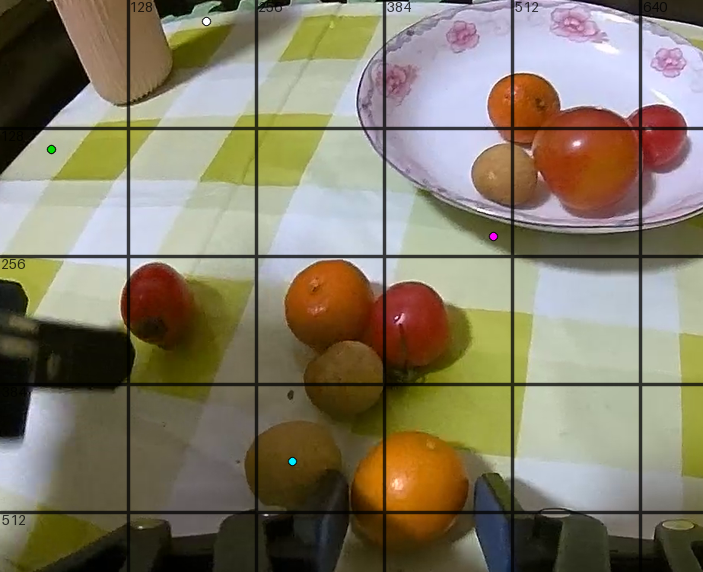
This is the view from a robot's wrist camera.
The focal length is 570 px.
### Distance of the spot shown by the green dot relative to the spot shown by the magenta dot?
The real-world distance between the spot shown by the magenta dot and the spot shown by the green dot is approximately 285 mm.

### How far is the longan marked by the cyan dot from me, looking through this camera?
The camera is separated from the longan marked by the cyan dot by 157 mm.

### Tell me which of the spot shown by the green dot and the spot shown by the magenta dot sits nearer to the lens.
Comparing the spot shown by the green dot with the spot shown by the magenta dot, the nearer to the camera is the spot shown by the magenta dot.

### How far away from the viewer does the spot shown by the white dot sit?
The depth at the spot shown by the white dot is 396 mm.

